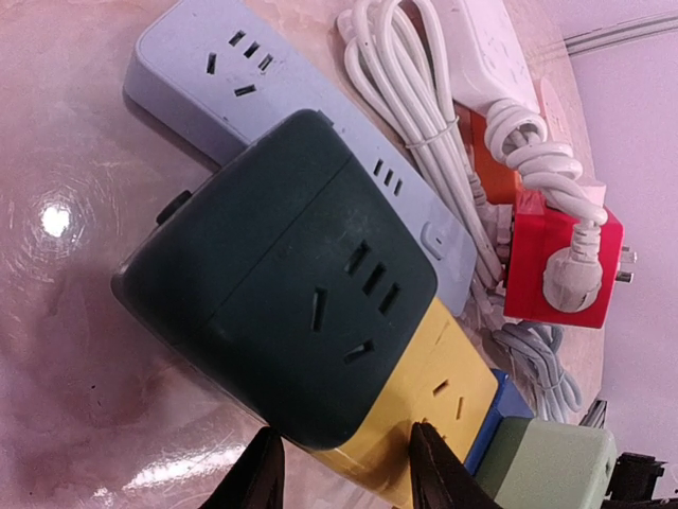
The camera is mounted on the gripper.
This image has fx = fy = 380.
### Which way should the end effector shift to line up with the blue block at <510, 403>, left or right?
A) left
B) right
B

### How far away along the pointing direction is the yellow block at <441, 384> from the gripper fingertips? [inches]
0.6 in

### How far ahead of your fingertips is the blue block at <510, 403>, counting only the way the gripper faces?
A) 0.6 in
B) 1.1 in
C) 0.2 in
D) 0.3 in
B

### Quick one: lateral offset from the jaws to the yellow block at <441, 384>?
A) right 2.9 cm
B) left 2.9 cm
A

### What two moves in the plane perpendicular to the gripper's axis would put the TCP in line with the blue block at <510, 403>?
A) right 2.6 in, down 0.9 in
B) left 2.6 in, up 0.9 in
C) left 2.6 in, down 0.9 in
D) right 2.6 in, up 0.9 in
A

